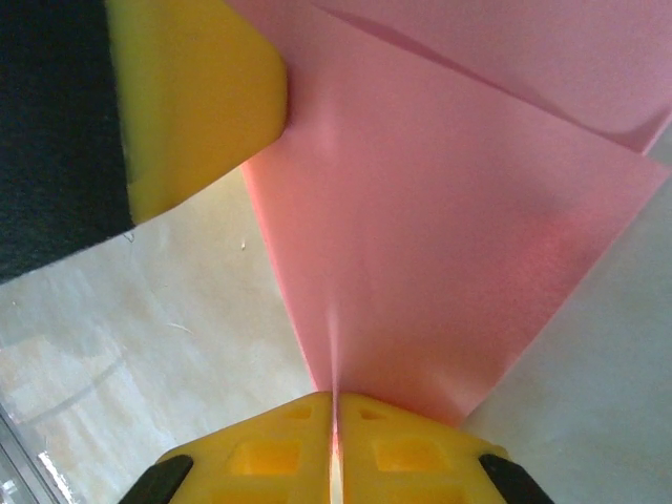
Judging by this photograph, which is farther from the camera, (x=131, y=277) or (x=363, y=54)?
(x=131, y=277)

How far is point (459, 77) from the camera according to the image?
2.54 inches

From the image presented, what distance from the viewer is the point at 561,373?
6.7 cm

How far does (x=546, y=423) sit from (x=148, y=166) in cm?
7.5

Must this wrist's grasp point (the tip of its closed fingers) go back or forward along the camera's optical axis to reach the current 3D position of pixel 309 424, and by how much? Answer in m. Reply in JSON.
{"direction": "back", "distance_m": 0.020}

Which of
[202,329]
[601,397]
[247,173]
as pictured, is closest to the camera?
[601,397]

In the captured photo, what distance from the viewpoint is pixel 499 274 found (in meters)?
0.068

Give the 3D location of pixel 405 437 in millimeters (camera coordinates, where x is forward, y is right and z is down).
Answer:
(70, 12, 31)

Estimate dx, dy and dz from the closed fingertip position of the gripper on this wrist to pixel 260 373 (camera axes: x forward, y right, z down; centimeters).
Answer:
(1.3, -2.0, -0.5)

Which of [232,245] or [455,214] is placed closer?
[455,214]

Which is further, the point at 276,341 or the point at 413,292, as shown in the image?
the point at 276,341

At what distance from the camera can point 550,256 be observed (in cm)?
6.3

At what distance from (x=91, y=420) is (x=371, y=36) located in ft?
0.598

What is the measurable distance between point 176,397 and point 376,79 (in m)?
0.113

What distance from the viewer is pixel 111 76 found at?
0.156 feet

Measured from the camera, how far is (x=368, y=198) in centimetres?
7.7

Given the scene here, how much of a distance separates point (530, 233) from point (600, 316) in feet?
0.053

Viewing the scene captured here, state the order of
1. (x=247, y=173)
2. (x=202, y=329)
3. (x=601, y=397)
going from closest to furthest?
(x=601, y=397) < (x=247, y=173) < (x=202, y=329)

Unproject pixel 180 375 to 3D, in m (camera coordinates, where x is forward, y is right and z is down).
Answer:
(0.127, -0.048, 0.037)

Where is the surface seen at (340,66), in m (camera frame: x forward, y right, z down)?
(0.075, 0.001, -0.034)

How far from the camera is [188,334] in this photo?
12.0 cm

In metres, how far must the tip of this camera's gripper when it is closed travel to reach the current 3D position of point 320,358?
0.013

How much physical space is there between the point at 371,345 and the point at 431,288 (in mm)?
19

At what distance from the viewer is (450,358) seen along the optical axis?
76 millimetres

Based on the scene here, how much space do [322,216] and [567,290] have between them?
4.5 centimetres

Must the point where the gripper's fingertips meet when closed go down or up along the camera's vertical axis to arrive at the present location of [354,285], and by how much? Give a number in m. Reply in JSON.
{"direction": "up", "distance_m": 0.030}

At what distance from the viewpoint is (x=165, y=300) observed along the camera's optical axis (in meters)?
0.122
